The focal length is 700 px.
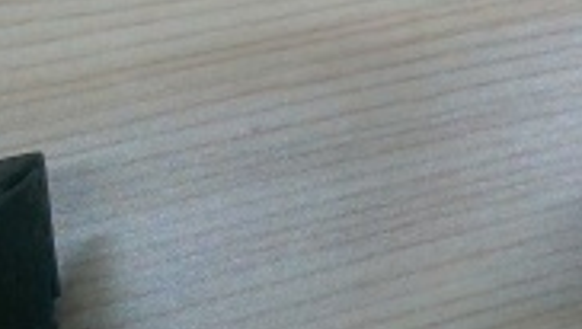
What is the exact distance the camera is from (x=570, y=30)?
14.3 cm

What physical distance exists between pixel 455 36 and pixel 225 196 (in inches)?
2.25

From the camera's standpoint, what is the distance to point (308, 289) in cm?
12.7

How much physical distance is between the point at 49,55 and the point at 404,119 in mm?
72

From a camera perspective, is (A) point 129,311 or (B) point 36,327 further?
(A) point 129,311

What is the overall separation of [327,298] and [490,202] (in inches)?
1.43

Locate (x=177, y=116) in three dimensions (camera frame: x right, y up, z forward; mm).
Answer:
(-22, 9, 137)

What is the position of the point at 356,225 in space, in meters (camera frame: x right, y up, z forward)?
(0.012, -0.011, 0.131)

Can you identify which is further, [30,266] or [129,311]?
[129,311]

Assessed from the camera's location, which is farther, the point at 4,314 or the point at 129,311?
the point at 129,311

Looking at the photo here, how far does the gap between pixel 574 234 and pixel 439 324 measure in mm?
31

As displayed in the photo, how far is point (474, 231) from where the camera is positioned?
13.0cm

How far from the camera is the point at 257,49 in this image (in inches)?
5.55

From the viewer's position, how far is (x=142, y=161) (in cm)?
13.4

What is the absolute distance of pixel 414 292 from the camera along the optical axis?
12.7 cm

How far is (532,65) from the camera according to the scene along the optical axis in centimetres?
14.0

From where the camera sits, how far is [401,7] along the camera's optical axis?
0.472 ft

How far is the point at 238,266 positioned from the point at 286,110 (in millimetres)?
32

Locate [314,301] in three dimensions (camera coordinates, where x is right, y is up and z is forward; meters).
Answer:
(0.004, -0.025, 0.126)

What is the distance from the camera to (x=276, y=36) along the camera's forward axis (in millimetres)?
142

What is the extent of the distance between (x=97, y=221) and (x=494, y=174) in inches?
2.99
